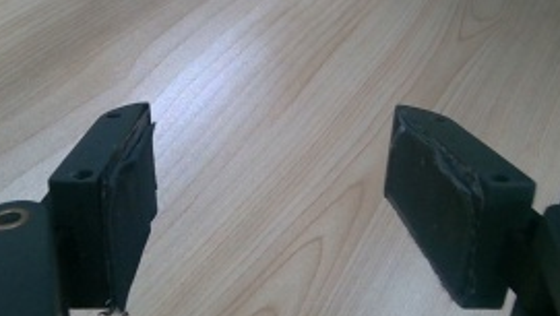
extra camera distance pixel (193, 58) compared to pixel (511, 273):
147 mm
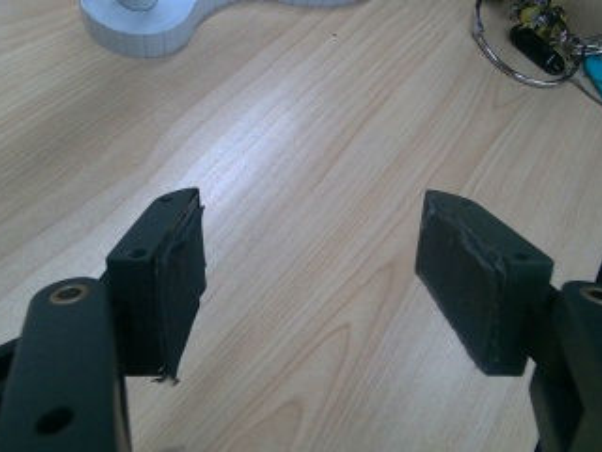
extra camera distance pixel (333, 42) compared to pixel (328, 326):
71 mm
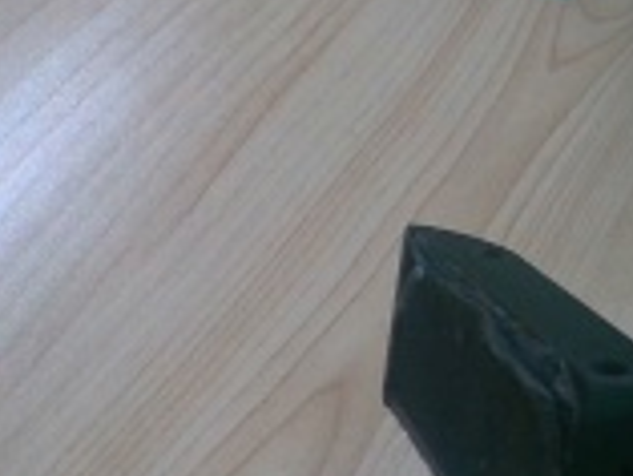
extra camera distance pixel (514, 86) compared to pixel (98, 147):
74 mm
